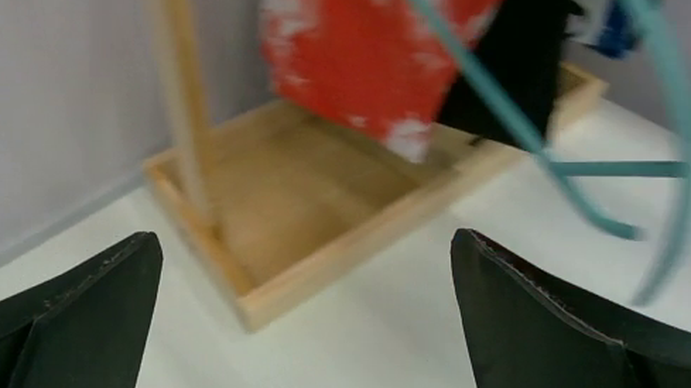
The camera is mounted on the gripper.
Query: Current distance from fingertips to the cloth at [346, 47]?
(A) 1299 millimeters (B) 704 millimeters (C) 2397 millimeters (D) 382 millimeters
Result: D
